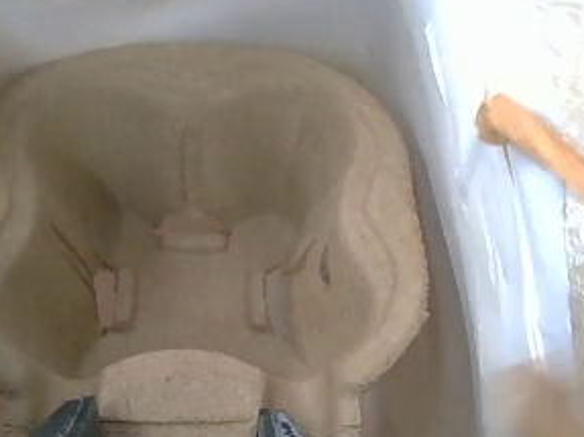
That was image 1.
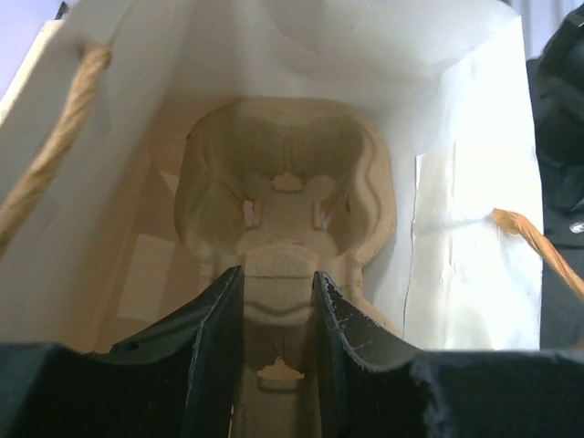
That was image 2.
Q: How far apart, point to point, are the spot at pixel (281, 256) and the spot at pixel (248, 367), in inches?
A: 1.7 inches
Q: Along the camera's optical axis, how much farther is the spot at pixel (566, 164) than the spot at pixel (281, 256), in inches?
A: 6.8 inches
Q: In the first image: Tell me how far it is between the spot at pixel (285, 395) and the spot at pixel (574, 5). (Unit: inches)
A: 12.9 inches
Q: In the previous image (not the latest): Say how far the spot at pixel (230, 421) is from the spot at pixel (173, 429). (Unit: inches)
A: 0.4 inches
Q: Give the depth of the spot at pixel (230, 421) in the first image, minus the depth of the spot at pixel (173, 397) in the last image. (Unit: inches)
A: 2.8 inches
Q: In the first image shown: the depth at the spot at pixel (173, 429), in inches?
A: 5.3 inches
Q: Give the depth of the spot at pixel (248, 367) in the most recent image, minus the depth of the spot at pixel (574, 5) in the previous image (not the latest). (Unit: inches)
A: -10.8 inches
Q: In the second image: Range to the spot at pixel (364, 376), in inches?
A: 2.0 inches
